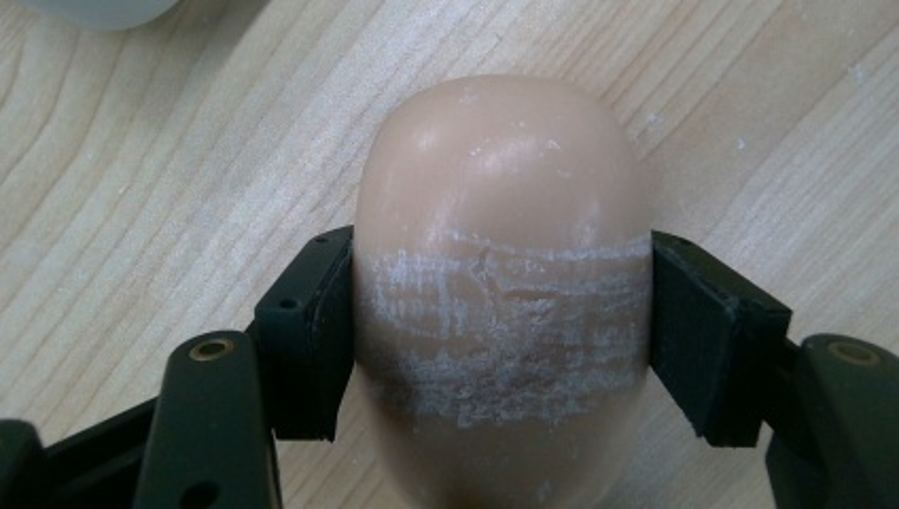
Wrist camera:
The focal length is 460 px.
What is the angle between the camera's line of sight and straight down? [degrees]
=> 10°
